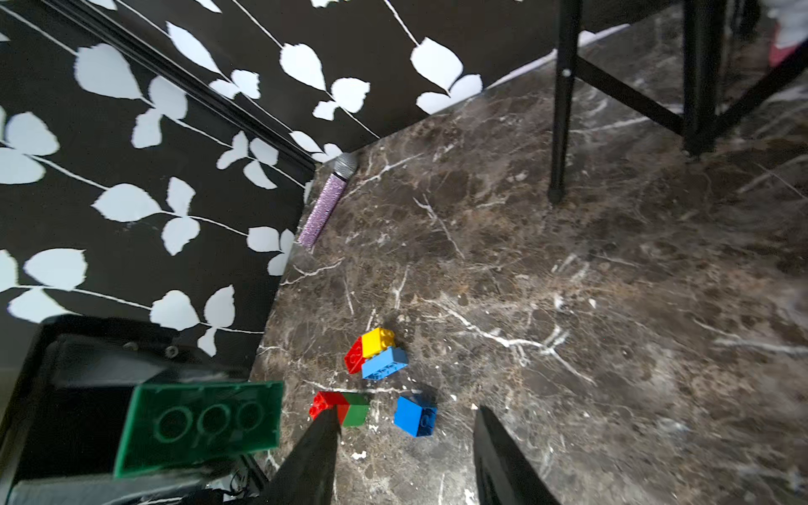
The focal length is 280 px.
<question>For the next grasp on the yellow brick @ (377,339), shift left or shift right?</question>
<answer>That's left.</answer>
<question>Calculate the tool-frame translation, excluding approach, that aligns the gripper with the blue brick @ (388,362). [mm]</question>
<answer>To center the blue brick @ (388,362) on the tool axis, the gripper moves 18 mm left and 206 mm down.</answer>
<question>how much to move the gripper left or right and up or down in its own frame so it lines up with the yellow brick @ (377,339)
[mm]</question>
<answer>The gripper should go 36 mm left and 199 mm down.</answer>
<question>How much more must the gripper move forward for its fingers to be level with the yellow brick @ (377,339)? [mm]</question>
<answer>About 265 mm.</answer>
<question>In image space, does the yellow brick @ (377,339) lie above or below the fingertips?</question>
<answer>In the shot, the yellow brick @ (377,339) is above the fingertips.</answer>
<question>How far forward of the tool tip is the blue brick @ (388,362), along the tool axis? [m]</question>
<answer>Roughly 0.229 m.</answer>
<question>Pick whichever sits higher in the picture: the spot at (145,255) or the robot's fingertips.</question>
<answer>In the picture, the spot at (145,255) appears higher than the robot's fingertips.</answer>
